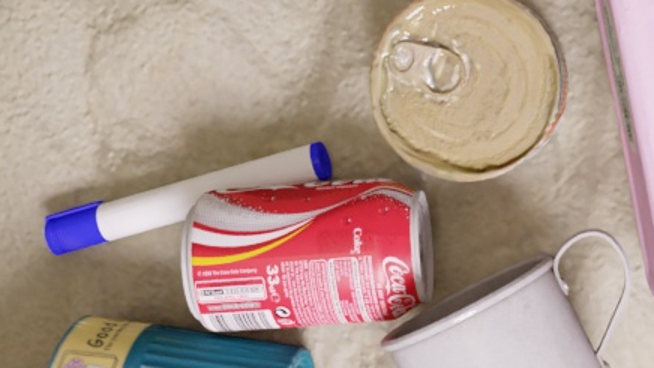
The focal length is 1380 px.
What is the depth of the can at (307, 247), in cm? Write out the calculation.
Edges: (181, 265), (431, 245)
True span ≈ 11.3 cm
Apparent span = √((431 − 181)² + (265 − 245)²) = 251 px
Distance from the camera = focal length × true span / apparent span = 1380 × 11.3 / 251 = 62.1 cm
